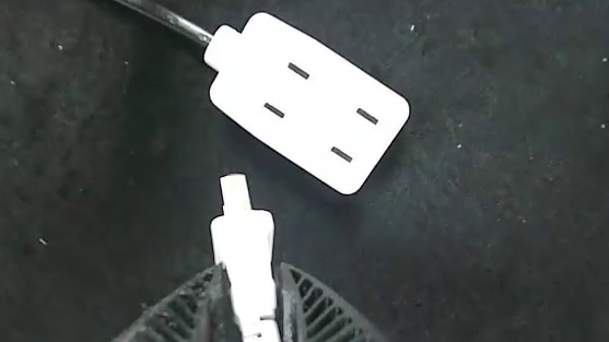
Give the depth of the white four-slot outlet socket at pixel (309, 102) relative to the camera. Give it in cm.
The white four-slot outlet socket at pixel (309, 102) sits about 13 cm away.
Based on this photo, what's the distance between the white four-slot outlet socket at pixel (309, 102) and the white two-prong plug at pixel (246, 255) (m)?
I get 0.04 m.
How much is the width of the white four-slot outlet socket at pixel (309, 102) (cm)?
About 3 cm, judging by the image.
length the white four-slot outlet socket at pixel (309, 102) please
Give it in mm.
Roughly 55 mm.
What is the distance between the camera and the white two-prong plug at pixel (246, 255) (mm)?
Approximately 123 mm.
